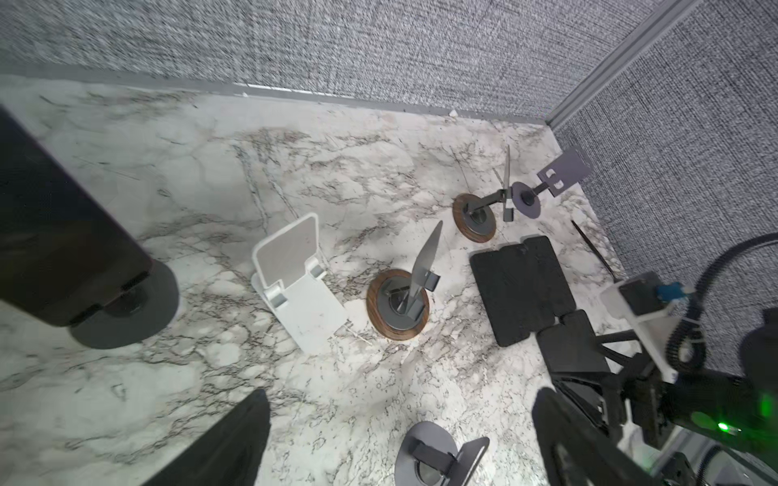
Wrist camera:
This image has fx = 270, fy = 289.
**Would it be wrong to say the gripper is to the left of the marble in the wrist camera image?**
yes

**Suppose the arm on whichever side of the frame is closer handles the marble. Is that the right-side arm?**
no

